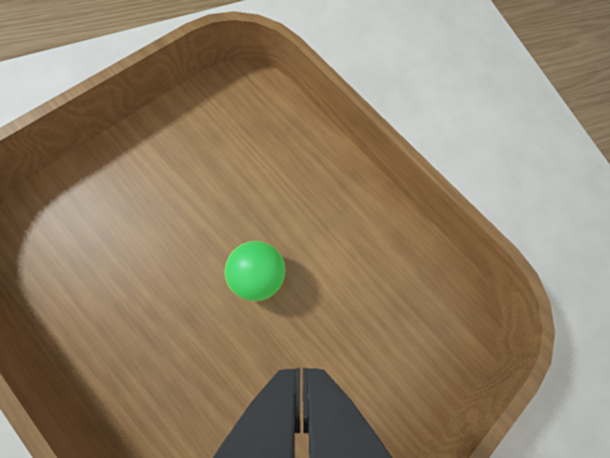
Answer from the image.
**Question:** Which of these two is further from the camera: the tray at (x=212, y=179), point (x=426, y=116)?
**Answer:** That's point (x=426, y=116).

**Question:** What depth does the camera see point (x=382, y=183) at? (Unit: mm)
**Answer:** It's roughly 234 mm from the lens.

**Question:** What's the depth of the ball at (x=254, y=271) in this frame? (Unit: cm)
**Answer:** It's 17.2 cm away.

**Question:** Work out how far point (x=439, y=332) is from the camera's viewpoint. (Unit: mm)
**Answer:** Looks like 209 mm.

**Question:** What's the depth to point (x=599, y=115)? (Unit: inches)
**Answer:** 10.9 in from the camera.

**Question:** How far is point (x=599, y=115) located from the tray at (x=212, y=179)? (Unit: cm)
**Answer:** Somewhere around 34.1 cm.

